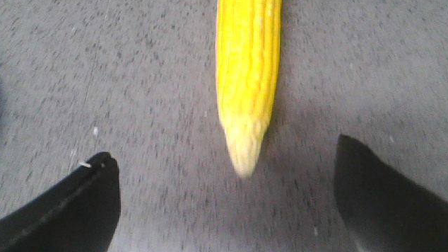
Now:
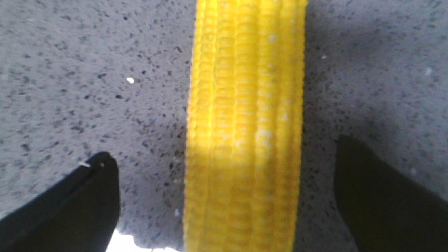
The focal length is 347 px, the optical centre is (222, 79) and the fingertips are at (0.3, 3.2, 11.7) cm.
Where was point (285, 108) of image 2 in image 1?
[269, 9]
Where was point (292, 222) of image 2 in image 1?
[274, 68]
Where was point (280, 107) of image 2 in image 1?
[266, 7]
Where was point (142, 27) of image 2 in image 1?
out of view
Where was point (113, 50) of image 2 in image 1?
[169, 2]
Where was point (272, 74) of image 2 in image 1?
out of view
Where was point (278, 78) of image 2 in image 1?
out of view
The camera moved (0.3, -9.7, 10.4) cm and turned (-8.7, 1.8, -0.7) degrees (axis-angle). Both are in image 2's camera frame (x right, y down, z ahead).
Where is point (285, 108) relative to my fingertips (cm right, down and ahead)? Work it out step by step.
Match in image 1: (269, 9)
Lens distortion: small
With the camera's turn undone = (269, 9) rotated by (8.7, -1.8, 0.7) degrees = (261, -47)
Shift in y = -47 - 108 = -155 px
Pixels from centre = -47 - 79 = -126 px
Depth = (focal length · move down - pixels from centre · move ahead) / shift = (347 · (-9.7) - (-126) · 10.4) / (-155) = (-3365.9 - (-1310.4)) / (-155) = -2055.5 / (-155) = 13.3 cm
Right of the camera = (x - centre x) · depth / focal length = (285 - 222) · 13.3 / 347 = 2.4 cm
Down from the camera = (y - centre y) · depth / focal length = (108 - 79) · 13.3 / 347 = 1.1 cm
From the fingertips = (right, down, depth) - fingertips = (2.4, 1.1, 13.3) - (0.3, 3.2, 11.7) = (2.1, -2.1, 1.6) cm
Between the fingers? no
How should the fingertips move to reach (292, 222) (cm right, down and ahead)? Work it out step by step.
Match in image 1: (274, 68)
Lens distortion: small
With the camera's turn undone = (274, 68) rotated by (8.7, -1.8, 0.7) degrees = (264, 15)
Shift in y = 15 - 222 = -207 px
Pixels from centre = 15 - 79 = -64 px
Depth = (focal length · move down - pixels from centre · move ahead) / shift = (347 · (-9.7) - (-64) · 10.4) / (-207) = (-3365.9 - (-665.6)) / (-207) = -2700.3 / (-207) = 13.0 cm
Right of the camera = (x - centre x) · depth / focal length = (292 - 222) · 13.0 / 347 = 2.6 cm
Down from the camera = (y - centre y) · depth / focal length = (222 - 79) · 13.0 / 347 = 5.4 cm
From the fingertips = (right, down, depth) - fingertips = (2.6, 5.4, 13.0) - (0.3, 3.2, 11.7) = (2.3, 2.2, 1.3) cm
Between the fingers? no
